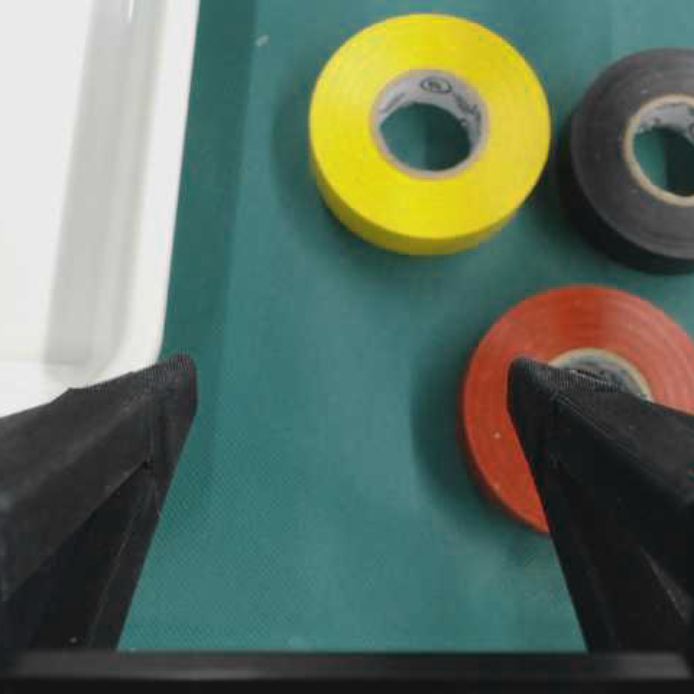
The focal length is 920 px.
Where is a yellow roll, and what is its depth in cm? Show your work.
Position in the image: (444, 61)
Edges: (310, 134), (548, 134)
Size in pixels = 548 - 310 = 238 px
True size: about 7.4 cm
Depth = focal length * true size / size in pixels = 920 * 7.4 / 238 = 28.6 cm
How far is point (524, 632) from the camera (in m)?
0.268
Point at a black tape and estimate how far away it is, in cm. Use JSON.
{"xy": [655, 234], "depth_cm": 28.0}
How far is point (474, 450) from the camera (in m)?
0.262
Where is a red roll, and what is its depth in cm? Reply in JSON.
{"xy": [581, 326], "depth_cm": 27.1}
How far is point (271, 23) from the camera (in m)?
0.308
